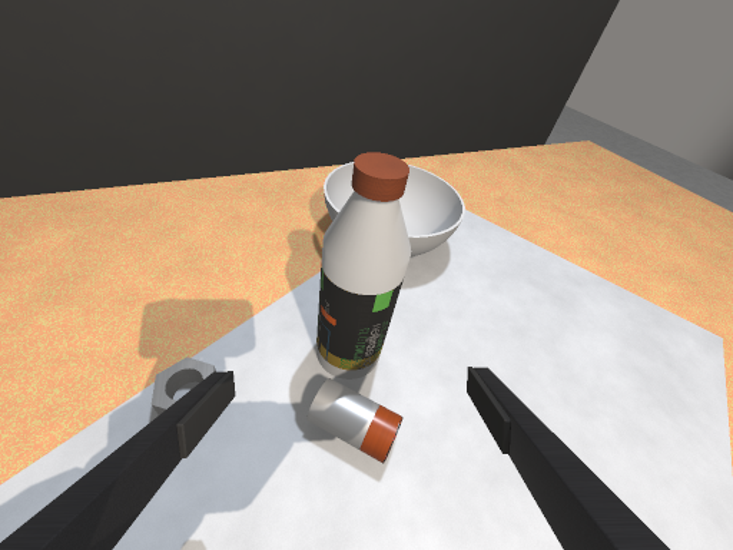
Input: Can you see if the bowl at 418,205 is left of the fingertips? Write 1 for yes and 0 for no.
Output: 0
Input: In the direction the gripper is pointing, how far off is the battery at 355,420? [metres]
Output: 0.07
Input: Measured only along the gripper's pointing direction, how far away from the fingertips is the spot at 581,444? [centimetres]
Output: 10
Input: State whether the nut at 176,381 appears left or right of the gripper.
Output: left
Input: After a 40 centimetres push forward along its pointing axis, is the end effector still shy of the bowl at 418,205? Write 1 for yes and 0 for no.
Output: 0
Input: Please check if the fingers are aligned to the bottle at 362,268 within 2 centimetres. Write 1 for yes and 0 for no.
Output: 0
